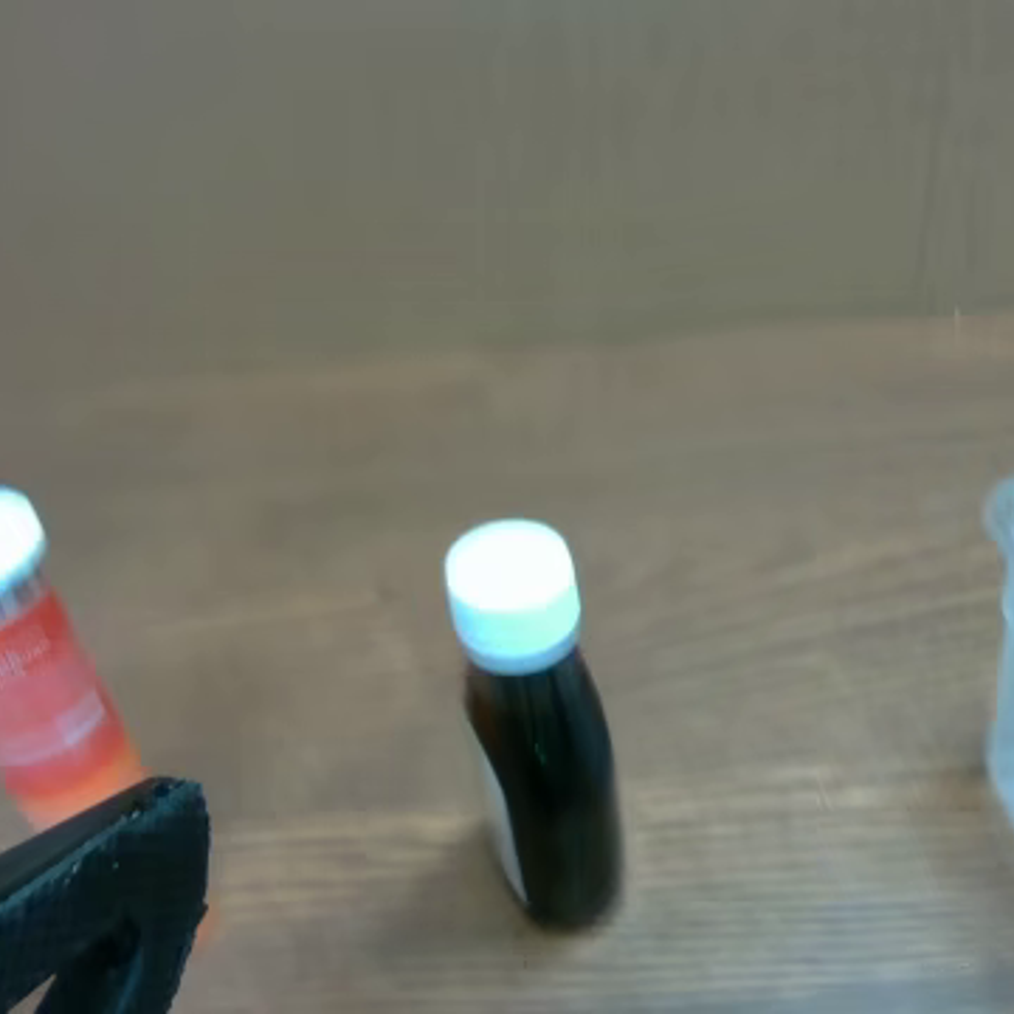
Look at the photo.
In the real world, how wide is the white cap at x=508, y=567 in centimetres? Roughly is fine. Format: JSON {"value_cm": 3}
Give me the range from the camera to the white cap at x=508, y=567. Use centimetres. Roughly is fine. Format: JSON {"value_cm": 21}
